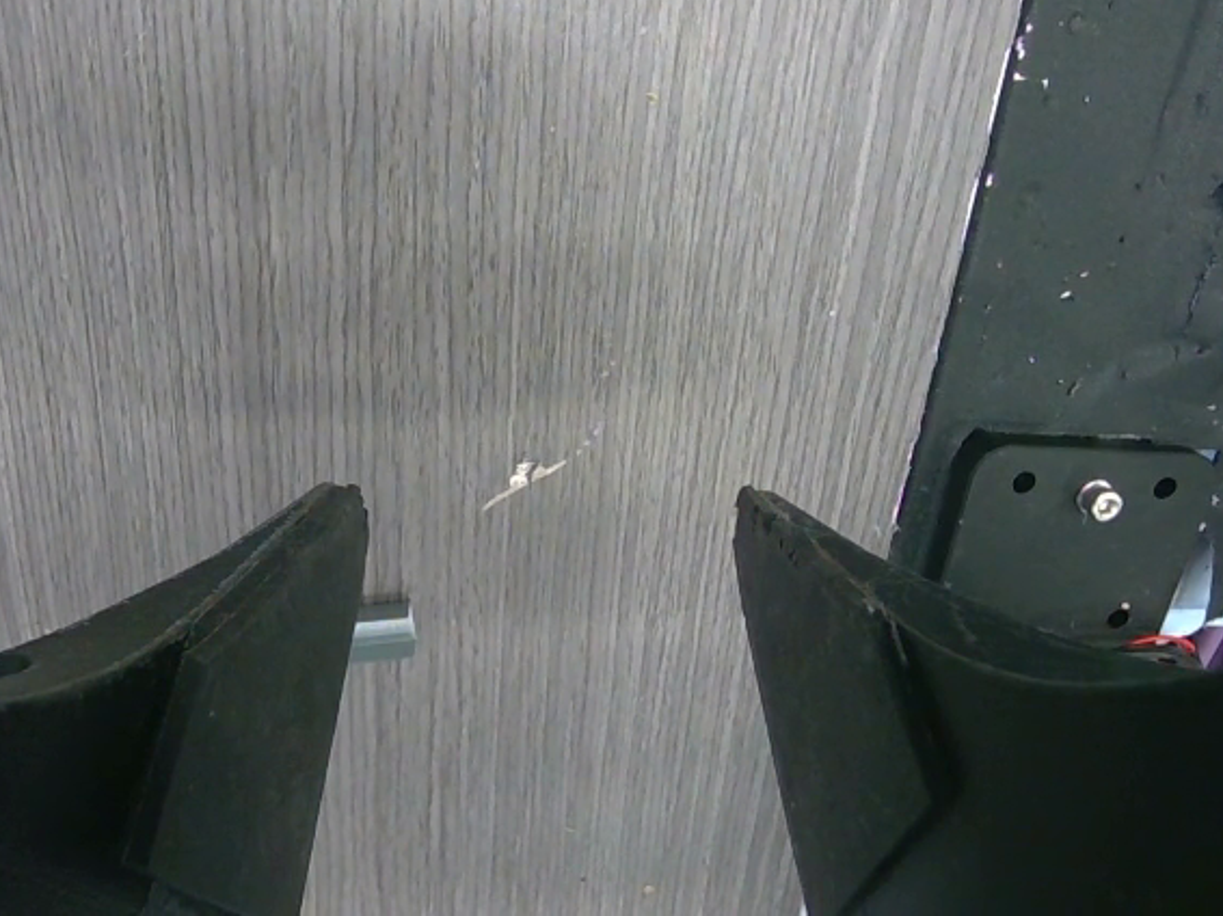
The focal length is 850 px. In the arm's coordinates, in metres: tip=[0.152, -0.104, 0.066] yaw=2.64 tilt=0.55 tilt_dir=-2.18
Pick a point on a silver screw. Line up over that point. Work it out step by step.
Silver screw: pixel (1098, 500)
Where the gripper would land: (533, 402)
Error right in the picture ≈ 0.152 m
Error up in the picture ≈ -0.032 m
Picture right, in the arm's axes = (cos(yaw), sin(yaw)) = (cos(2.64), sin(2.64)) = (-0.877, 0.481)
Picture up, in the arm's axes = (-sin(yaw), cos(yaw)) = (-0.481, -0.877)
Move = error right * picture right + error up * picture up = 0.152 * (-0.877, 0.481) + (-0.032) * (-0.481, -0.877) = (-0.118, 0.101) m
New position = tip + move = (0.152, -0.104) + (-0.118, 0.101) = (0.034, -0.003) m
Distance to move = sqrt((-0.118)^2 + 0.101^2) = 0.155 m
Lined up already (within 0.02 m)? 0.155 >= 0.02, so no
